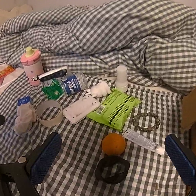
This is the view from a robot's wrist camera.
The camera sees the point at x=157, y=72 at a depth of 0.381 m.
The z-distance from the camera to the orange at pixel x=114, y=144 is 0.263 m.
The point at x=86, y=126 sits 0.337 m from the camera.
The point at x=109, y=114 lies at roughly 0.327 m from the camera.
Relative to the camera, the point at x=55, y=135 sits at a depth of 0.101 m.
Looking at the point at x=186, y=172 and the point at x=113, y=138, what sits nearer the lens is the point at x=186, y=172.
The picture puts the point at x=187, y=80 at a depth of 0.331 m.
